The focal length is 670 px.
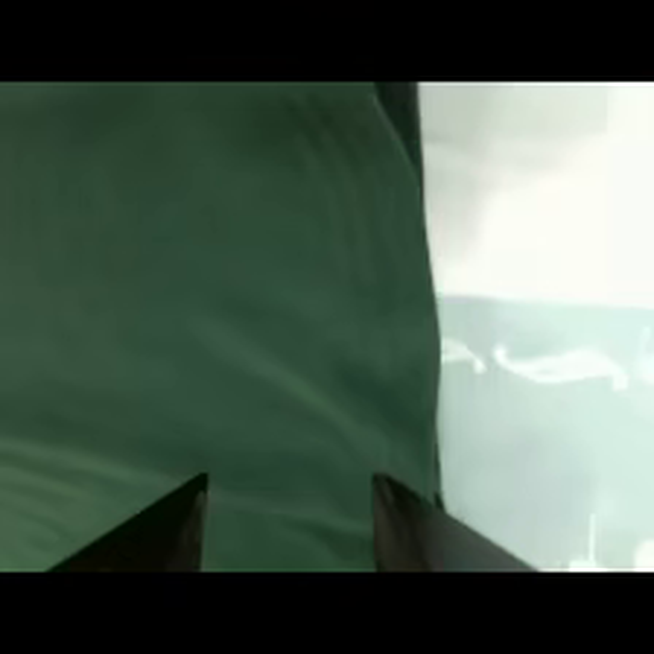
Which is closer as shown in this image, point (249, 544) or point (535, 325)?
point (535, 325)

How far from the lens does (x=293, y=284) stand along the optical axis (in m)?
0.222

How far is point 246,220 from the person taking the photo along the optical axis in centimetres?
21.7

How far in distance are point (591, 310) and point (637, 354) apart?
1.7 centimetres

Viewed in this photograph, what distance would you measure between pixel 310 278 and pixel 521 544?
0.118 m

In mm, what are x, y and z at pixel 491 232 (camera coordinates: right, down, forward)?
(57, -36, 182)

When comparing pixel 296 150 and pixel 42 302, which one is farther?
pixel 42 302

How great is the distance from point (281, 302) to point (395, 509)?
86 mm

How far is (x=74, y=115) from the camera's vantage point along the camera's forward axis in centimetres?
22.4

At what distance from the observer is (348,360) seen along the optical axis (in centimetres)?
22.5

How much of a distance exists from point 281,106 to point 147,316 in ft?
0.329

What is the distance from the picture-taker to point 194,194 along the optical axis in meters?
0.219

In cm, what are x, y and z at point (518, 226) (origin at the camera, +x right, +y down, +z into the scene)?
(6.2, -3.7, 17.9)

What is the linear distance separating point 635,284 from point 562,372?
3.3 cm

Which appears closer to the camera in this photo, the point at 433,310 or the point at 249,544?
the point at 433,310

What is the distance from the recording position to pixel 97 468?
0.311 meters

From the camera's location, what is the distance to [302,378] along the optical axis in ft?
0.778

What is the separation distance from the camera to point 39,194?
0.818ft

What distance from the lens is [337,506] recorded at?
261 millimetres

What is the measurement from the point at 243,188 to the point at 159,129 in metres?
0.033

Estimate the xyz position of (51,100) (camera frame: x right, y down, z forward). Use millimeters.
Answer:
(-78, -88, 225)
